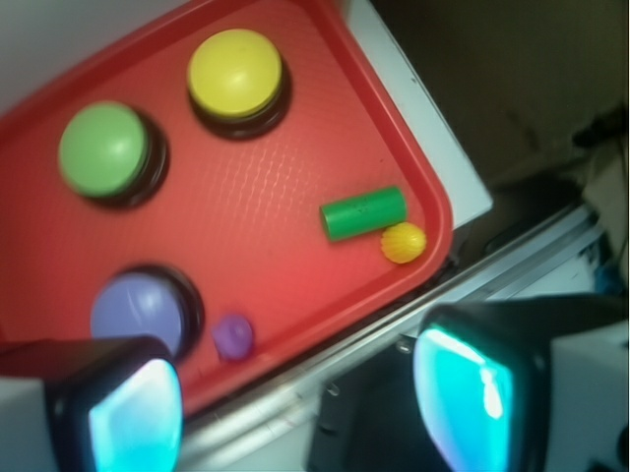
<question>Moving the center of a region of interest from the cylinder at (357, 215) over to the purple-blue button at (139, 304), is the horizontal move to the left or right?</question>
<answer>left</answer>
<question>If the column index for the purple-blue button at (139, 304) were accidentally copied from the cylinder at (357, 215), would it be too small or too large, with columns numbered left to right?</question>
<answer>too large</answer>
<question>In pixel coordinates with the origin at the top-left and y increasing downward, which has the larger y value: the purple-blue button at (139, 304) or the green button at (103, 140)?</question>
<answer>the purple-blue button</answer>
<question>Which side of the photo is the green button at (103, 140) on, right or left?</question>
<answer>left</answer>
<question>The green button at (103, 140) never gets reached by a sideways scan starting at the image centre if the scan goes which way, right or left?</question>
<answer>right</answer>
